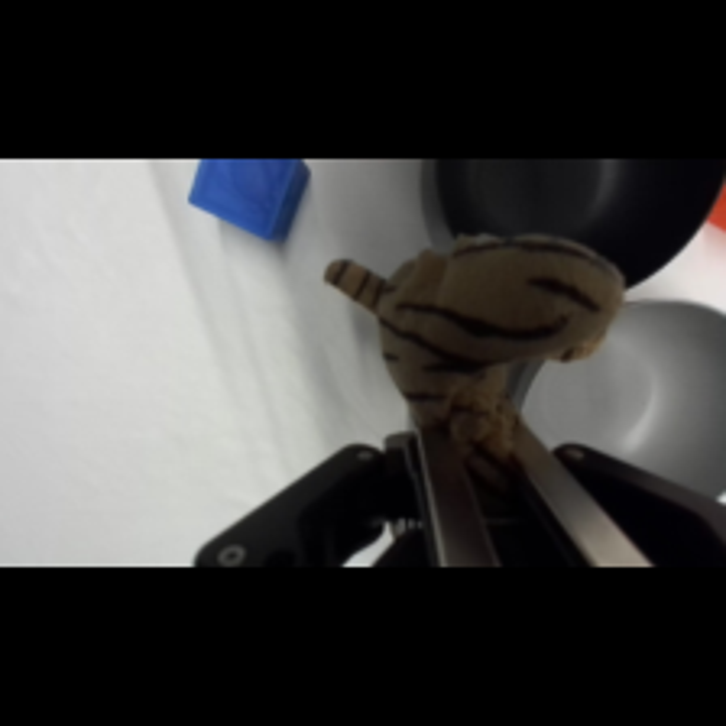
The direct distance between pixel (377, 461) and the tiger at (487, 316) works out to 50 millimetres.
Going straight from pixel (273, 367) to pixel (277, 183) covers 146 millimetres.
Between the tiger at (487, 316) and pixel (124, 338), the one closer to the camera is the tiger at (487, 316).
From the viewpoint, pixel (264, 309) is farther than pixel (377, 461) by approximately 210 millimetres.
